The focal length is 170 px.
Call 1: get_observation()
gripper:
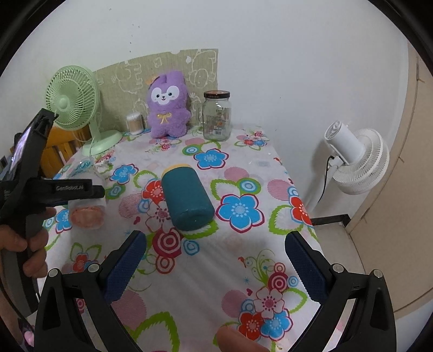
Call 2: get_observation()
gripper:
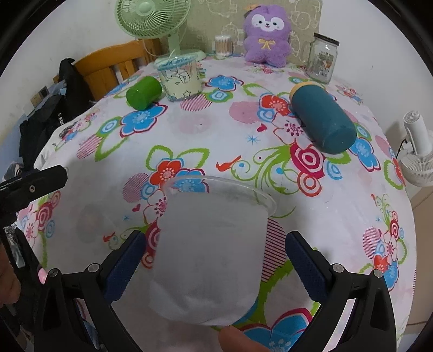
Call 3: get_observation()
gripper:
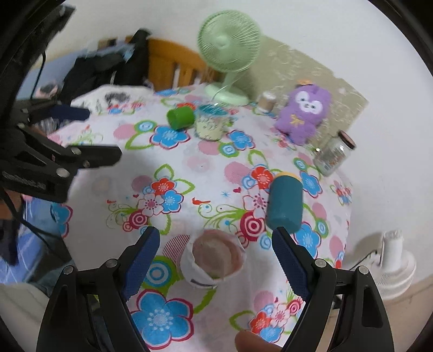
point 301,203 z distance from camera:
10.6 inches.
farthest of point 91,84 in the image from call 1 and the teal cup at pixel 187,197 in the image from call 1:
Point 91,84 in the image from call 1.
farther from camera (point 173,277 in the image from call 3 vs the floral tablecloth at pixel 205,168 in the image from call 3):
The floral tablecloth at pixel 205,168 in the image from call 3.
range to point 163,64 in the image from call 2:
9.1 inches.
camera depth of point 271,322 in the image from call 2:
3.7 inches.
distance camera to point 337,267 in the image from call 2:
2.4 inches.
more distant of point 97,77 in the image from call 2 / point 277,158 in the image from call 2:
Point 97,77 in the image from call 2.
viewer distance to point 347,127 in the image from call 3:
16.7 inches.
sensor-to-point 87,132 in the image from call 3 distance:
11.6 inches.
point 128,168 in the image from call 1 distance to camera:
15.1 inches.
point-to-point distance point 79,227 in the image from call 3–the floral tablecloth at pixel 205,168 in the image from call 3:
10.0 inches.
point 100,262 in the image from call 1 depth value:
7.7 inches.
